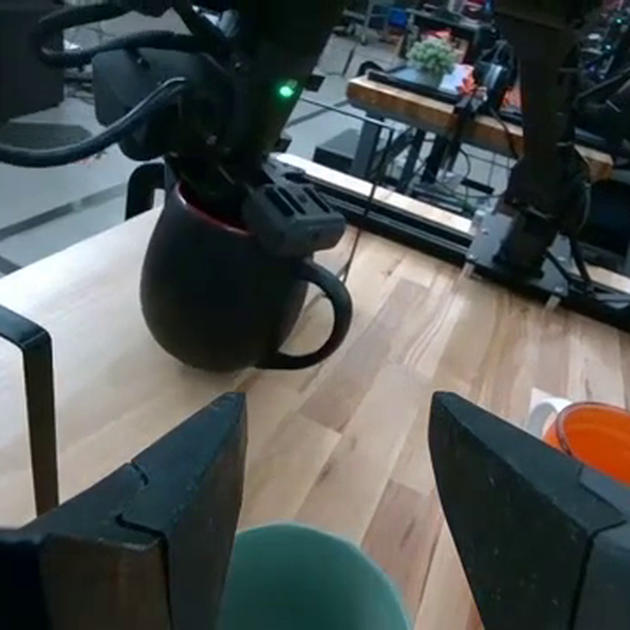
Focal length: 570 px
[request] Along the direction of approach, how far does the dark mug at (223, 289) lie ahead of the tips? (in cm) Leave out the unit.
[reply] 20.8
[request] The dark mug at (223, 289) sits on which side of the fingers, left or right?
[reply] left
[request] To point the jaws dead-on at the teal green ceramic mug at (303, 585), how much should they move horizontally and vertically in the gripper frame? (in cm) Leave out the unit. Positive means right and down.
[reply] -0.7, 13.0
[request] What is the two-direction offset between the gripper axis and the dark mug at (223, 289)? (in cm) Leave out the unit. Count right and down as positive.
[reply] -5.1, 3.7
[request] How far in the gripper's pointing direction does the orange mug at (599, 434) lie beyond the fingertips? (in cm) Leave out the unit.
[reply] 20.3
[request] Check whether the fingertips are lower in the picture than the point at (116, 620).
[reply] no
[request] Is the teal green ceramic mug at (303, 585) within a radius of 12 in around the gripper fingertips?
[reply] yes
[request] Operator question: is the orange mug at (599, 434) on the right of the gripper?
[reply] yes
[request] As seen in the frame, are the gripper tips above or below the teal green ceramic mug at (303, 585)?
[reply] above
